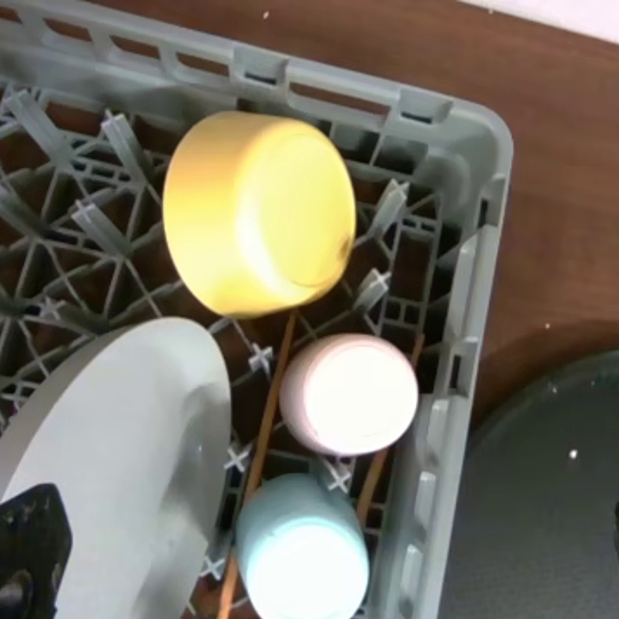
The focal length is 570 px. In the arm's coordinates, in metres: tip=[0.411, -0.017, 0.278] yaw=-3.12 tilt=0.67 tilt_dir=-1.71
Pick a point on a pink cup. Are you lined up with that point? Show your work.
Pink cup: at (351, 384)
Spot straight below the gripper: (291, 450)
Error right in the picture ≈ 0.026 m
Error up in the picture ≈ 0.035 m
Picture right, in the arm's axes = (cos(yaw), sin(yaw)) = (cos(-3.12), sin(-3.12)) = (-1.000, -0.022)
Picture up, in the arm's axes = (-sin(yaw), cos(yaw)) = (0.022, -1.000)
Move = error right · picture right + error up · picture up = 0.026 · (-1.000, -0.022) + 0.035 · (0.022, -1.000) = (-0.025, -0.036) m
New position = tip + move = (0.411, -0.017) + (-0.025, -0.036) = (0.386, -0.053) m
Distance to move = √((-0.025)² + (-0.036)²) = 0.044 m
Lined up (within 0.02 m)? 0.044 ≥ 0.02, so no
